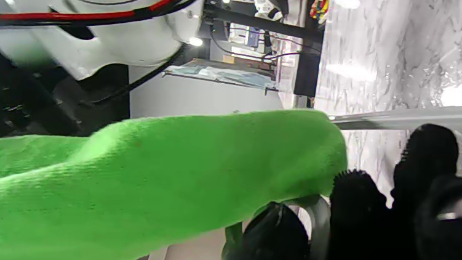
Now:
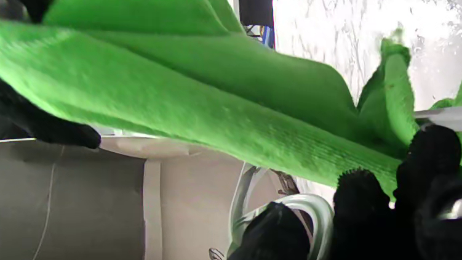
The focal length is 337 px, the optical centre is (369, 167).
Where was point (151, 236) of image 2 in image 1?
out of view
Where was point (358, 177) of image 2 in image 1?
on the gripper
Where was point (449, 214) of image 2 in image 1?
on the gripper
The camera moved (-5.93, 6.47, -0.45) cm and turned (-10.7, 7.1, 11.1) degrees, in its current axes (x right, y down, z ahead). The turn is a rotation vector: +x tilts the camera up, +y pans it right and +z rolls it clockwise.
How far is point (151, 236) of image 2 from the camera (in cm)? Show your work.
Same point in image 1: out of view, so can't triangulate
Depth ≈ 65.2 cm
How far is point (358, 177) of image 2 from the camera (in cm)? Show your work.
Same point in image 1: it moves with the camera, so can't triangulate
Depth ≈ 12.1 cm
